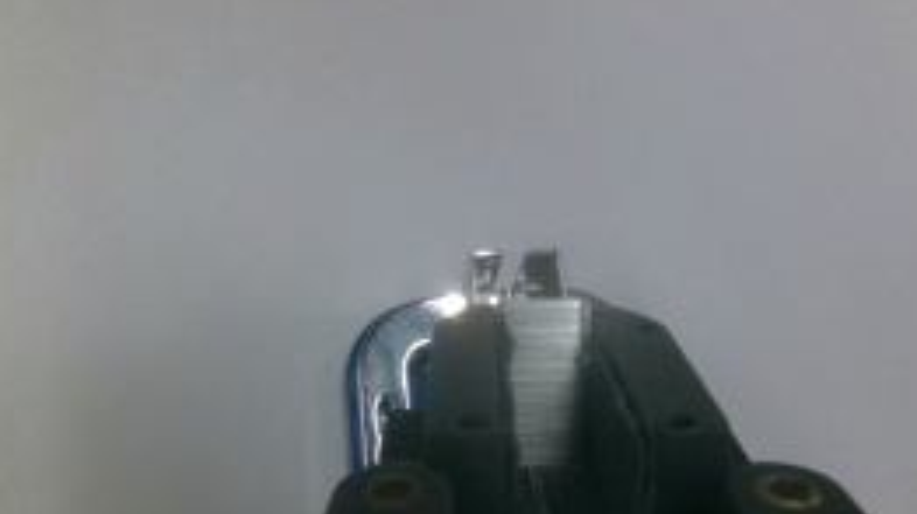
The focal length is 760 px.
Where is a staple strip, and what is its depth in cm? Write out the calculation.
Pixel: (544, 407)
Edges: (544, 298), (544, 466)
Size in pixels = 466 - 298 = 168 px
True size ≈ 2.1 cm
Depth = focal length × true size / size in pixels = 760 × 2.1 / 168 = 9.5 cm
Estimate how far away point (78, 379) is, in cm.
14.8
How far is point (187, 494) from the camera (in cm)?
14.1
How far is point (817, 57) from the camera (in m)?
0.197
